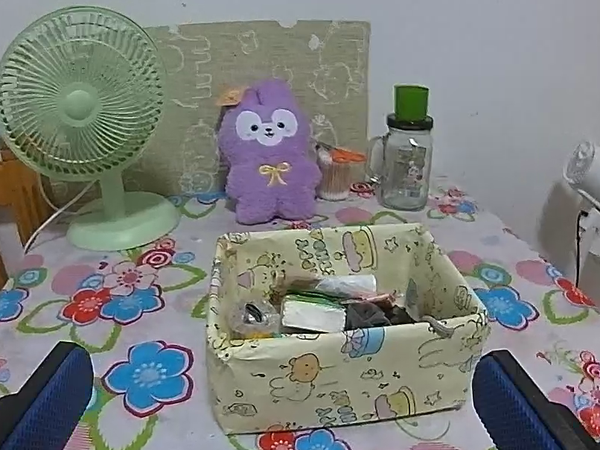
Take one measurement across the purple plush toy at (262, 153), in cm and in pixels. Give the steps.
Actual size ≈ 13.7 cm
Edges: (222, 159), (313, 146)
Apparent size = √((313 − 222)² + (159 − 146)²) = 92 px
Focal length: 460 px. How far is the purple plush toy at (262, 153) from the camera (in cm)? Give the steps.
Distance = focal length × actual size ÷ apparent size = 460 × 13.7 ÷ 92 = 68.5 cm
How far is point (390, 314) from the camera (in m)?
0.382
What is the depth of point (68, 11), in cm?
43.3
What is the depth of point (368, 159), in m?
0.771
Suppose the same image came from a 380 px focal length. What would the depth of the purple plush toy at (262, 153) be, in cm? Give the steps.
Distance = focal length × actual size ÷ apparent size = 380 × 13.7 ÷ 92 = 56.6 cm
